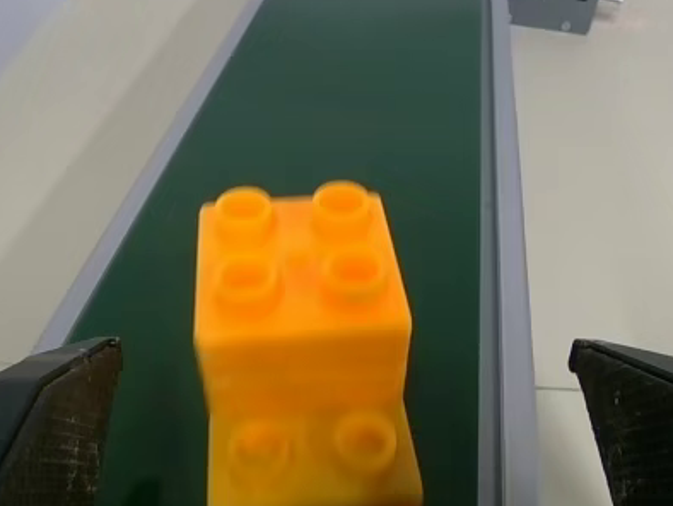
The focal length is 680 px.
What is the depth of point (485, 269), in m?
0.13
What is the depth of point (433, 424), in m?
0.11
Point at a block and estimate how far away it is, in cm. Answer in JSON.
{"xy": [303, 354], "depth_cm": 9.2}
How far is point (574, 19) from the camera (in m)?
0.38
